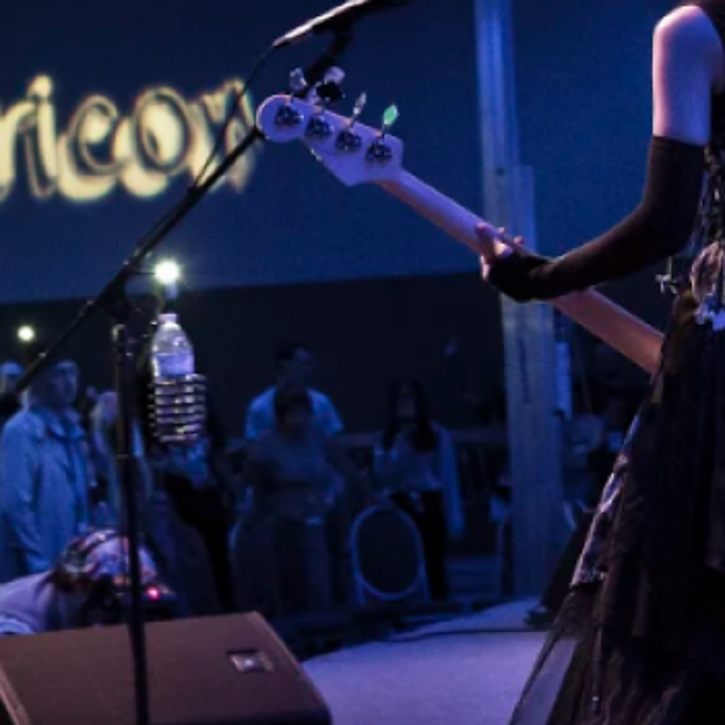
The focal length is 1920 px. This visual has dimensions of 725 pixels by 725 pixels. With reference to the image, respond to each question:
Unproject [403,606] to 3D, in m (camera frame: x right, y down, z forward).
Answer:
(0.19, 1.14, 9.04)

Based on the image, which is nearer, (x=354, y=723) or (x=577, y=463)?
(x=354, y=723)

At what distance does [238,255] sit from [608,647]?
28.5ft

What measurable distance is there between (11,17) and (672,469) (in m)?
9.68

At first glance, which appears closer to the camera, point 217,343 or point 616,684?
point 616,684

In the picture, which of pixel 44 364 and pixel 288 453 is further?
pixel 288 453

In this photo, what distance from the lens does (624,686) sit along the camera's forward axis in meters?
2.59

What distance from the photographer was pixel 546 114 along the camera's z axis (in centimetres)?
1079

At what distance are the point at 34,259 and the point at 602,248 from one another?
9302 millimetres

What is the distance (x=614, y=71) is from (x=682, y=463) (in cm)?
834

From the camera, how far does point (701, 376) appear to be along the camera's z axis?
2600 mm

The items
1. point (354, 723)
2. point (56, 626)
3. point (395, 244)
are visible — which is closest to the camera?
point (56, 626)

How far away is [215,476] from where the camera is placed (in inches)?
351

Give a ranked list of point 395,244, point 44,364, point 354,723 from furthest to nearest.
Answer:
1. point 395,244
2. point 354,723
3. point 44,364

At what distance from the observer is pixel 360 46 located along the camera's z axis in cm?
1104

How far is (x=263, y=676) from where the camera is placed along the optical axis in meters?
3.98

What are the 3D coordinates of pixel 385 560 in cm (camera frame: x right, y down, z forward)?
(11, 94, 917)

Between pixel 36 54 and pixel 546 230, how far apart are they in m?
3.29

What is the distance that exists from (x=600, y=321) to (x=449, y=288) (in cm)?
930

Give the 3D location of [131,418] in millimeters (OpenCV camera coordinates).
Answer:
(-416, 101, 3451)

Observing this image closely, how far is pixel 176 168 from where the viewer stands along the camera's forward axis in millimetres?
11232

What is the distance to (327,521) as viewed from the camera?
31.0 feet

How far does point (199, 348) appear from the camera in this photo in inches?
488
